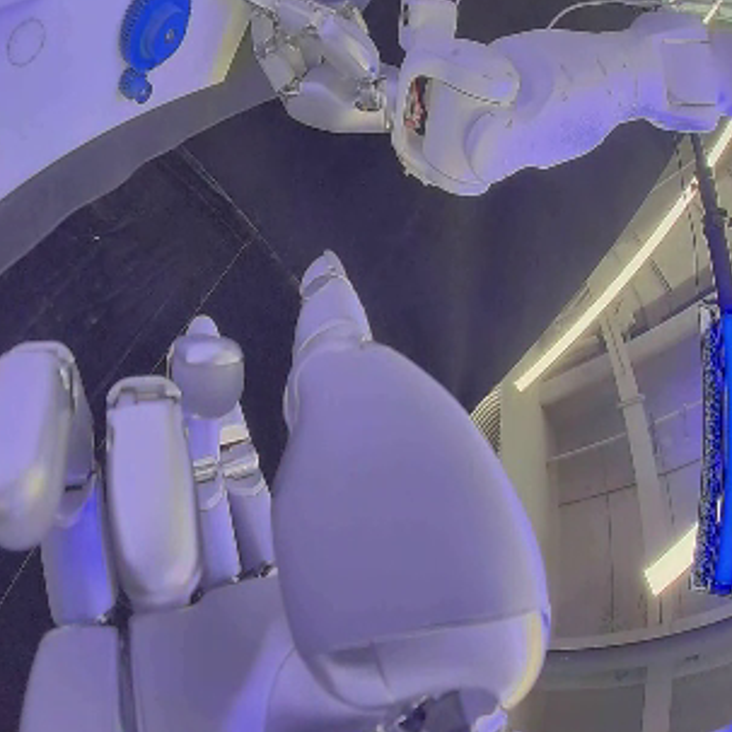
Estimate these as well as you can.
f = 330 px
Prompt: Measure the straight-line distance from the spot at pixel (266, 153) to the spot at pixel (571, 327). Give it in meters.
Response: 2.202 metres

Prompt: Measure the straight-line distance from the spot at pixel (97, 71) to the spot at pixel (416, 208). Give it in meters.
Response: 0.909 metres

Prompt: Measure the straight-line distance from the spot at pixel (216, 59) to the spot at pixel (426, 208). Give it in meters.
Response: 0.781 metres

